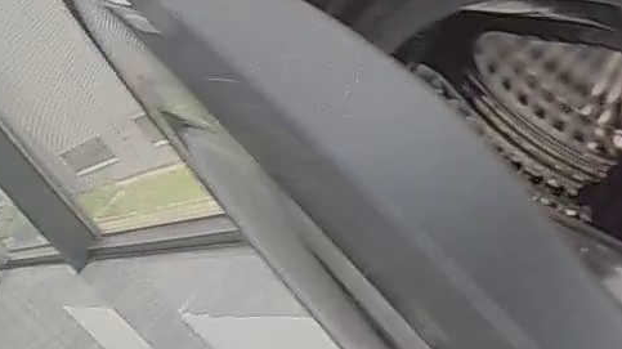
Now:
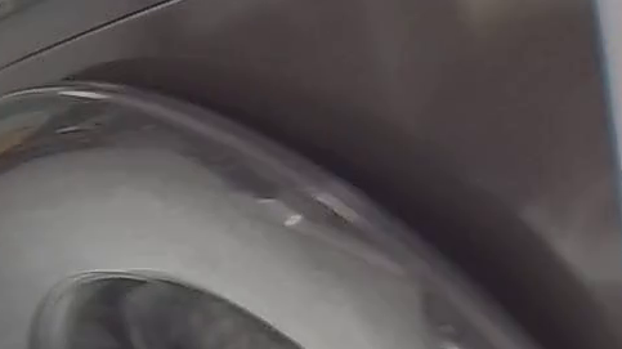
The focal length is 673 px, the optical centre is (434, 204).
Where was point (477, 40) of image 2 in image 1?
out of view
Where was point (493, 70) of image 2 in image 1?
out of view
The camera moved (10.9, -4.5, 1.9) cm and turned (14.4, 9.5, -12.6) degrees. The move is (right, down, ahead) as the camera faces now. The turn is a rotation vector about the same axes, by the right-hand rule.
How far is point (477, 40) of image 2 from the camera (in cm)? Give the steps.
Match in image 1: out of view, so can't triangulate
Depth by eye ~ 18.1 cm
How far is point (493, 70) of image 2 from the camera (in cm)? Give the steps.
Match in image 1: out of view, so can't triangulate
Depth by eye ~ 18.3 cm
